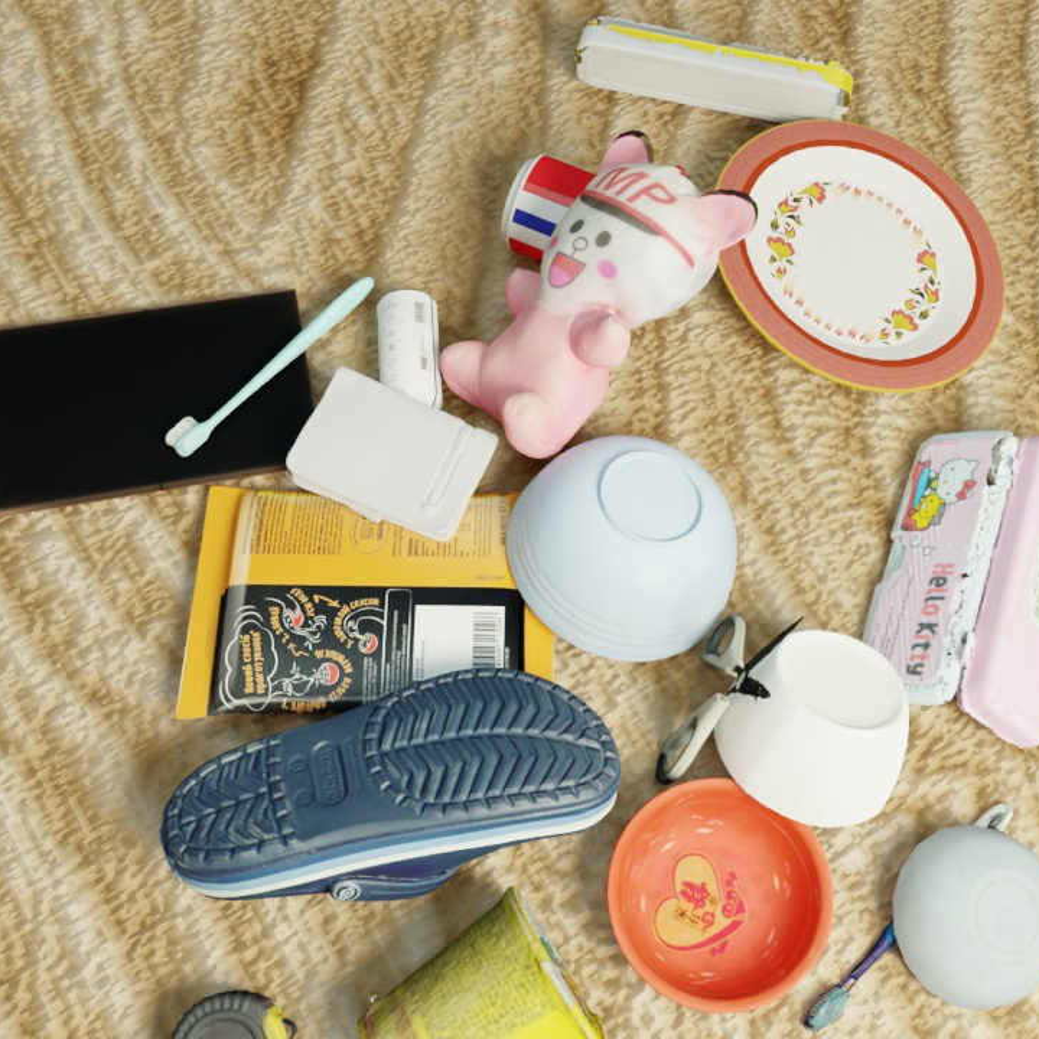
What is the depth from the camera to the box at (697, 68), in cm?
100.7
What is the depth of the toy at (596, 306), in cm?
84.9
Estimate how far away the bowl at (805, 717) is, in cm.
78.2
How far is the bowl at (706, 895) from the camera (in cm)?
76.6
